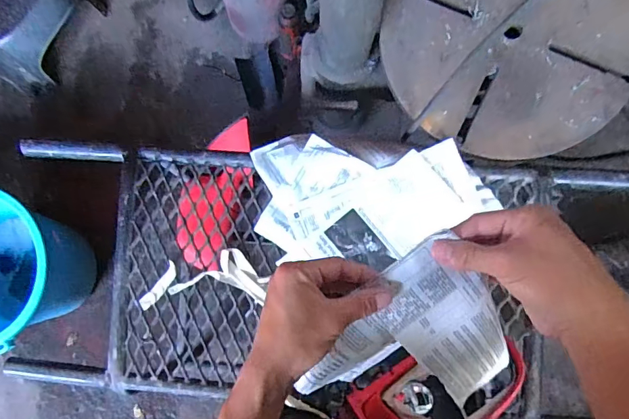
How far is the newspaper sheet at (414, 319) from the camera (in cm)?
37.3
